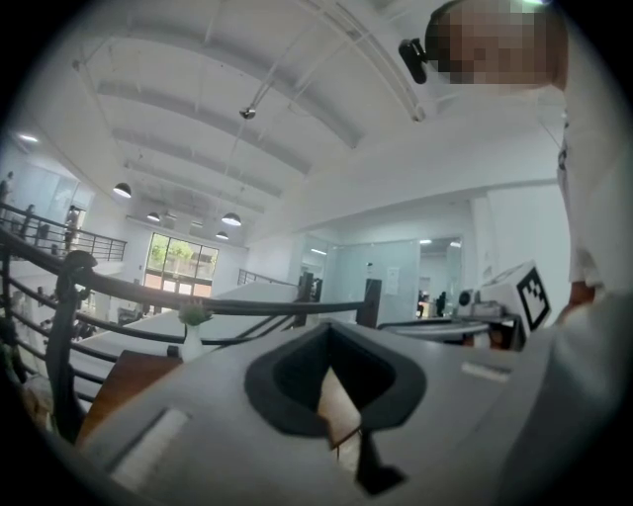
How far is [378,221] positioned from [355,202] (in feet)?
7.225

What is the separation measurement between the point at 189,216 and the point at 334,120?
6281 millimetres

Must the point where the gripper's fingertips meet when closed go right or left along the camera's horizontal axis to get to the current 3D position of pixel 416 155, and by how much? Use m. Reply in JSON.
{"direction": "right", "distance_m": 1.151}

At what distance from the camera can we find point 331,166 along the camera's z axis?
2.847 metres

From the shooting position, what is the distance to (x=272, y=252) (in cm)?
464.8

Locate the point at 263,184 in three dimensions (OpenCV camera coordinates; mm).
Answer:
(-1898, -2054, 4218)

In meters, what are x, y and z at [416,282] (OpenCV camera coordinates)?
(2.040, 0.709, 2.976)

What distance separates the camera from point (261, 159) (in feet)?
10.614

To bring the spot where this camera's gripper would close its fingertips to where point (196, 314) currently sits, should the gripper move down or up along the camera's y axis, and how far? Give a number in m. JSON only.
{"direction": "down", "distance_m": 0.204}

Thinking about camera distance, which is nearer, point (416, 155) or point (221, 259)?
point (416, 155)

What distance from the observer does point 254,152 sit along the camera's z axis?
3.001m

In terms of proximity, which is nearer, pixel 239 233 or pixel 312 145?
pixel 312 145

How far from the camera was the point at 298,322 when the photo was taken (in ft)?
8.729

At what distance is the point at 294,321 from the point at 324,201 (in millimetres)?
2367

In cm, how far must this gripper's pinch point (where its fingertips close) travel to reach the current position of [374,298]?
176.1

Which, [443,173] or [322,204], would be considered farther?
[322,204]

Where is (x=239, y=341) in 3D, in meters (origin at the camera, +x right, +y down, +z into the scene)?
(-0.483, 0.519, 0.704)

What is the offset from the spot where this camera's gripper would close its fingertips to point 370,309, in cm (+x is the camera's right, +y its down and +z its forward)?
(51.8, 63.7, 151.0)

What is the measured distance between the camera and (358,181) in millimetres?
2176

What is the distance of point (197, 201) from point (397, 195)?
7102 mm

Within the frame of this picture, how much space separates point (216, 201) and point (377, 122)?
233.80 inches

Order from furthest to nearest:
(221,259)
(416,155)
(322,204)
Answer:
(221,259)
(322,204)
(416,155)

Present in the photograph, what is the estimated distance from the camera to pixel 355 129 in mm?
2206

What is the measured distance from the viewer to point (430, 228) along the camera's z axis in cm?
298.8

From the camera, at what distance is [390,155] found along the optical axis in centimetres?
183.4

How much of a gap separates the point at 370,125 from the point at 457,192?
1.874 m

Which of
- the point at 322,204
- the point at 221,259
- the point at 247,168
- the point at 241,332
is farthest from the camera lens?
the point at 221,259
